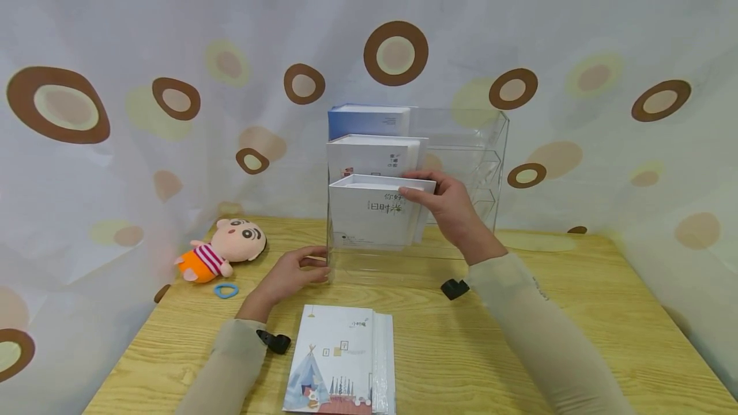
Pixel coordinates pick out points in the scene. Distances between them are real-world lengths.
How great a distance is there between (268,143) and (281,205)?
20.8 centimetres

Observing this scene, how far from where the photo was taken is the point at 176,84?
43.4cm

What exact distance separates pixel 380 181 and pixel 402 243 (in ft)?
0.549

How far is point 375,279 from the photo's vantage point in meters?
0.610

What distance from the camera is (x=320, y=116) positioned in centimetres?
53.9

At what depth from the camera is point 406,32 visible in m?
0.431

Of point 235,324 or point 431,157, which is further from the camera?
point 431,157

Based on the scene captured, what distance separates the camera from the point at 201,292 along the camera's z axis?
1.924ft

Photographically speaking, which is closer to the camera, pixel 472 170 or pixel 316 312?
pixel 316 312

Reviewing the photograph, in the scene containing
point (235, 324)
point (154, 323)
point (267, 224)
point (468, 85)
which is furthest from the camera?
point (267, 224)

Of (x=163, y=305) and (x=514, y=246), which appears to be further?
(x=514, y=246)

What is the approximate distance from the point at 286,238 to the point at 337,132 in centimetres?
34.5

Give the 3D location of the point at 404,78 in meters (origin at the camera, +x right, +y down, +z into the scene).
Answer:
(0.071, -0.242, 0.478)

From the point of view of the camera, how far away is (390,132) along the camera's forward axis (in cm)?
46.8

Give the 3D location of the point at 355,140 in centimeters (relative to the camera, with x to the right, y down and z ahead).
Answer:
(-1.1, -12.2, 46.1)

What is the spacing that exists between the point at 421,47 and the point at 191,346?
26.72 inches

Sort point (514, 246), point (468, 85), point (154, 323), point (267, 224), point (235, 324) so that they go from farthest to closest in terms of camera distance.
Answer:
point (267, 224), point (514, 246), point (154, 323), point (468, 85), point (235, 324)

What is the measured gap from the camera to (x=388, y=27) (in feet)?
1.406

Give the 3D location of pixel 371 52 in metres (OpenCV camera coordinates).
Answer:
(0.014, -0.274, 0.453)

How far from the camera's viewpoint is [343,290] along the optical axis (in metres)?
0.591

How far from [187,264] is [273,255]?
0.567ft

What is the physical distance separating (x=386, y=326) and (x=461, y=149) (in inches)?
15.75

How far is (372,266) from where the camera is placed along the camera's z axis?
629 millimetres
